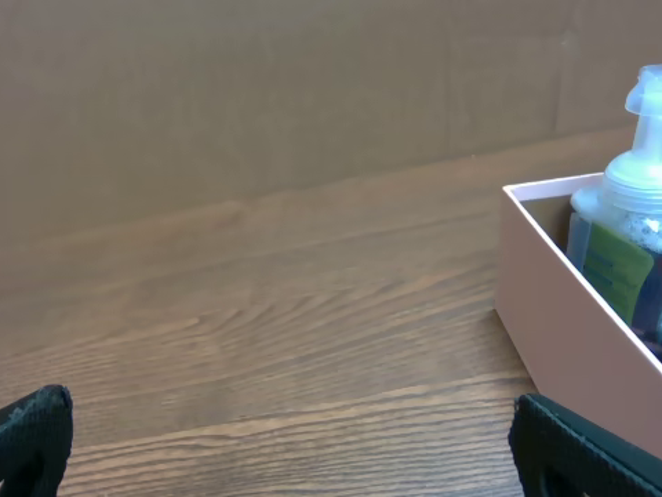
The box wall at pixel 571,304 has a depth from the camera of 22.8cm.
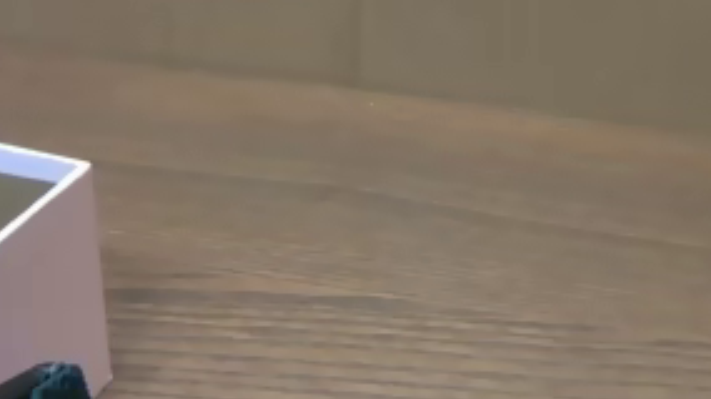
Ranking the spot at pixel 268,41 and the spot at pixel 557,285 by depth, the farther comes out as the spot at pixel 268,41.
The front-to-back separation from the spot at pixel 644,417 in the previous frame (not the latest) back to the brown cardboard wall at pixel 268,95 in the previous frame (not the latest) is 36.2cm.
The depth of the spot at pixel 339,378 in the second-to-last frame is 31.6cm.
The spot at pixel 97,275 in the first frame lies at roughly 48.7cm from the camera.
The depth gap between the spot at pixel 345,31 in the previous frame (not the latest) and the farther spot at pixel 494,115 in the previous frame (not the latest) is 8.1cm.
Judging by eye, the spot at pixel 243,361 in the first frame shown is 34.2cm from the camera.
